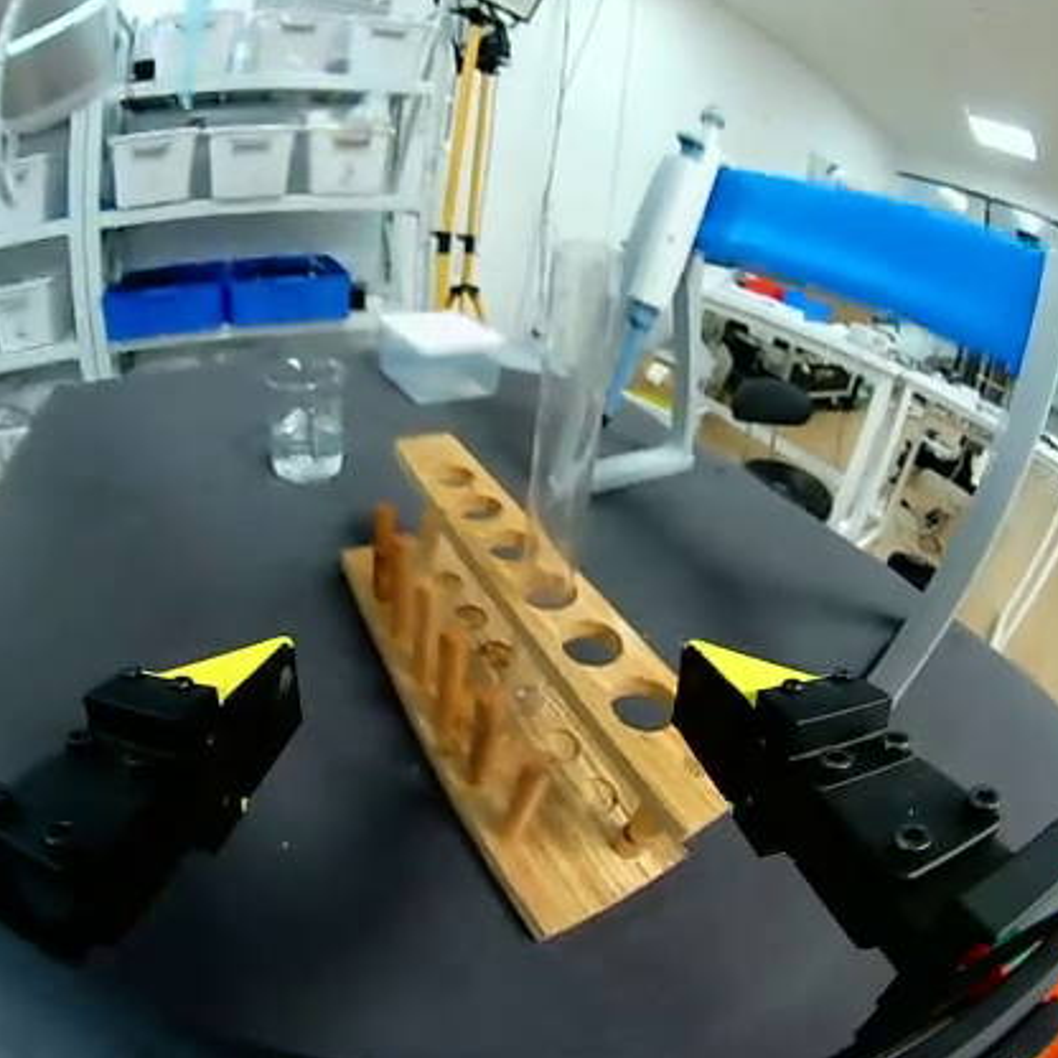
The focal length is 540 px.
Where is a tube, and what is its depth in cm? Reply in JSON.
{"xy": [586, 273], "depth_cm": 14.7}
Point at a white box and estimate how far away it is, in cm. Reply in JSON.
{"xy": [253, 156], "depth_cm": 131.4}
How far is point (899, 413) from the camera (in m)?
1.350
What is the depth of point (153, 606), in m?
0.266
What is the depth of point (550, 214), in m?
2.514
